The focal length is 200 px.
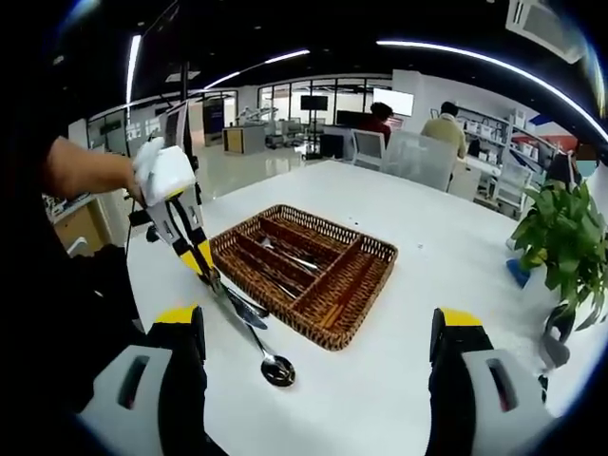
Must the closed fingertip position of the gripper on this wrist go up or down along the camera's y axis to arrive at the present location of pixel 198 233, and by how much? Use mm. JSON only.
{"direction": "up", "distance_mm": 39}

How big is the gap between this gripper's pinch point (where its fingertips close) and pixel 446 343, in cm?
7.9

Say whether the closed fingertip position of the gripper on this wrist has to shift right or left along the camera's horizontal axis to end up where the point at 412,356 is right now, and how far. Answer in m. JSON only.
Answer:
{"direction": "right", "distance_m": 0.148}

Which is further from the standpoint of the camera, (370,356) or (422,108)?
(422,108)

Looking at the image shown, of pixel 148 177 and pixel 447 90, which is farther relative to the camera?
pixel 447 90

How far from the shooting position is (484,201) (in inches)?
93.42

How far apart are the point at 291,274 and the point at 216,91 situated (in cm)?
734.3

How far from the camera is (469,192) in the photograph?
7.079 ft

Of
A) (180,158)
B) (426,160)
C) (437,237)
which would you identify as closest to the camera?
(180,158)

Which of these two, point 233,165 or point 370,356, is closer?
point 370,356

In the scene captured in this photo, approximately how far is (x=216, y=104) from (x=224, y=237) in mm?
6930

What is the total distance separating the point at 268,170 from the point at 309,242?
358.5cm

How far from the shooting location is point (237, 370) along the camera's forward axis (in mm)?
217

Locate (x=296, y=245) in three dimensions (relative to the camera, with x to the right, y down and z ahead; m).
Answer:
(-0.041, 0.055, 0.470)

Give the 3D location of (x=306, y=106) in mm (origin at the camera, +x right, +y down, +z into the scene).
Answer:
(-175, -2562, 3927)

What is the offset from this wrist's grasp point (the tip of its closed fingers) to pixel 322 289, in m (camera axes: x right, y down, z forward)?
(0.004, 0.069, 0.231)

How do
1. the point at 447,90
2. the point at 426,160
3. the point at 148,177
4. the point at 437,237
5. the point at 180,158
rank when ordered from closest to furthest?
the point at 148,177 → the point at 180,158 → the point at 437,237 → the point at 426,160 → the point at 447,90

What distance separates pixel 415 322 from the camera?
11.90 inches

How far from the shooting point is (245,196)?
2.467ft

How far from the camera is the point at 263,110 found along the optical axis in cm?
516.3

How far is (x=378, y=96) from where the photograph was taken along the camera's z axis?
2532mm

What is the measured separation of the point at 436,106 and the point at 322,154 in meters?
3.25

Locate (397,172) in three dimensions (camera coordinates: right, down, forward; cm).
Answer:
(50.7, -30.3, 112.0)

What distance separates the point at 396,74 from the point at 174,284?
594.4cm

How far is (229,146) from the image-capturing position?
16.521 ft

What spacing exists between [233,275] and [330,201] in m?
0.47

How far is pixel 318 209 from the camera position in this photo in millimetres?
677
